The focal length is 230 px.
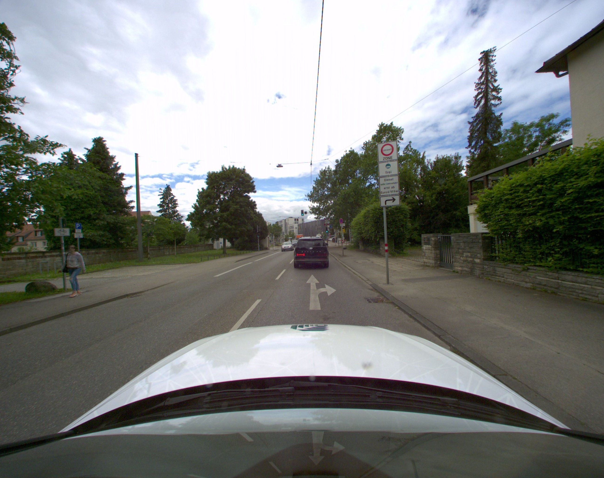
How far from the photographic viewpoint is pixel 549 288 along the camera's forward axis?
4969 mm

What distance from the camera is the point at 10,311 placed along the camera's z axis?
633 cm

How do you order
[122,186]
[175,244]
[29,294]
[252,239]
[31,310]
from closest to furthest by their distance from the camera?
1. [31,310]
2. [29,294]
3. [122,186]
4. [175,244]
5. [252,239]

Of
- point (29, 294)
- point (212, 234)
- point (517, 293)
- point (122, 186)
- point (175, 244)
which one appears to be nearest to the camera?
point (517, 293)

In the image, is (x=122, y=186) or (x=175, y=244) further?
(x=175, y=244)

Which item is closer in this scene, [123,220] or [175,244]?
[123,220]

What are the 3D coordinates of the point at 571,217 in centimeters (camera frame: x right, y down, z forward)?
(523, -41, 430)

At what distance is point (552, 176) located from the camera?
177 inches

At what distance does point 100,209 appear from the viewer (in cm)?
1981

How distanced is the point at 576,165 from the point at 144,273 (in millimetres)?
18230

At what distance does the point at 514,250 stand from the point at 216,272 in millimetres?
12763

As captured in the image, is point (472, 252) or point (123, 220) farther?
point (123, 220)

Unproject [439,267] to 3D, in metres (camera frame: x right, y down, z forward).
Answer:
(5.66, 1.17, 9.26)

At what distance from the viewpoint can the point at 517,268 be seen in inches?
226

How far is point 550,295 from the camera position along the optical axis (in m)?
4.68

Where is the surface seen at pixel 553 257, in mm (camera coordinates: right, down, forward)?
(5643, 413, 4983)

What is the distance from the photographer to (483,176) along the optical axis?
1449 cm

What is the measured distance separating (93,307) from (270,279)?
532 cm

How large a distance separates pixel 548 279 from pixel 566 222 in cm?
138

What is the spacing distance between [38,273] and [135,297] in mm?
12856

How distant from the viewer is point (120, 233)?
21.8 meters

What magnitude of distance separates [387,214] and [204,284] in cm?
1173

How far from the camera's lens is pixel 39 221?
6.49 meters
